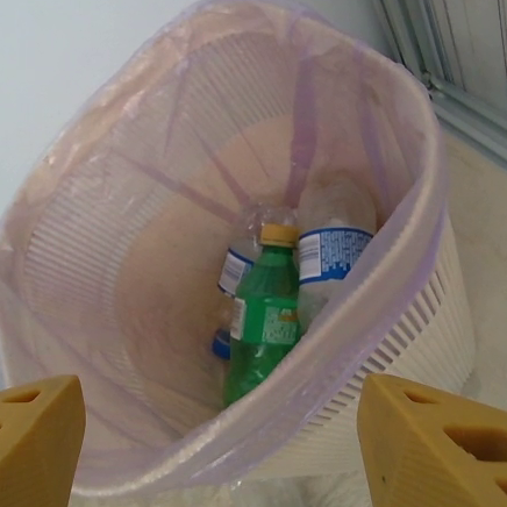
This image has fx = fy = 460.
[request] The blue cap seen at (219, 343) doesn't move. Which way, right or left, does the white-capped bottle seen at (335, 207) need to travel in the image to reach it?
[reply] left
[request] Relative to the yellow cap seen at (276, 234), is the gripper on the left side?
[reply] Yes.
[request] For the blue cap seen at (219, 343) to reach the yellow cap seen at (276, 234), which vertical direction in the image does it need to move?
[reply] up
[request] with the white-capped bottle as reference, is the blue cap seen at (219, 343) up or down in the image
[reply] down
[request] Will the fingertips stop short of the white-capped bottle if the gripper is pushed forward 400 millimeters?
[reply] No.
